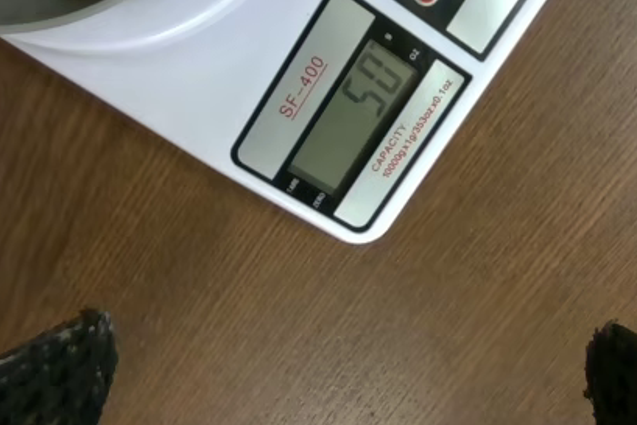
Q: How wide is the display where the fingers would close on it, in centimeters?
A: approx. 1.9 cm
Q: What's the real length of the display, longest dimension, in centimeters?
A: approx. 5.2 cm
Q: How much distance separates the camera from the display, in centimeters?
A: approx. 17.1 cm
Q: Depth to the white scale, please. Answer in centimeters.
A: approx. 16.5 cm
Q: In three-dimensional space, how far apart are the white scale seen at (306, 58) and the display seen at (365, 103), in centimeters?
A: approx. 2.5 cm
